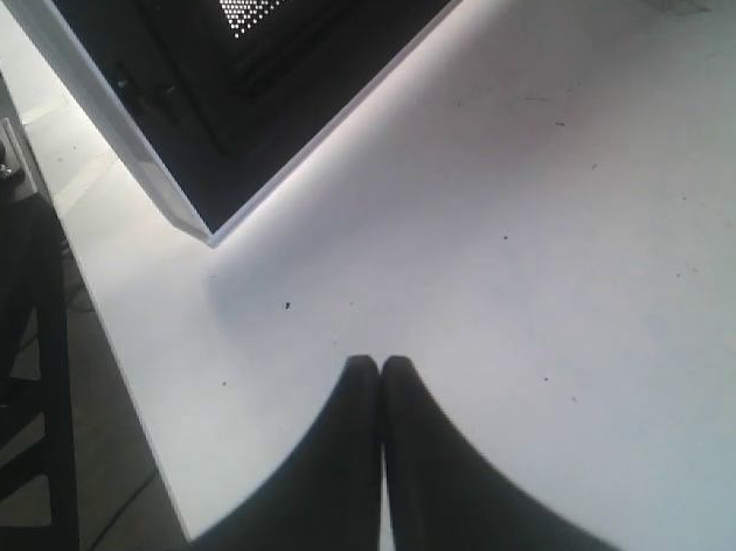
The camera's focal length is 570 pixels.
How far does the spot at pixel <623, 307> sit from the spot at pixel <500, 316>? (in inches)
1.9in

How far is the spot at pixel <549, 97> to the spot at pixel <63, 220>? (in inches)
11.2in

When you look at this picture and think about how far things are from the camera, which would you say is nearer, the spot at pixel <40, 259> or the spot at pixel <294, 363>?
the spot at pixel <294, 363>

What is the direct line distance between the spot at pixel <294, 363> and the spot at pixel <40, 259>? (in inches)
6.7in

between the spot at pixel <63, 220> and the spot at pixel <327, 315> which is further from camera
the spot at pixel <63, 220>

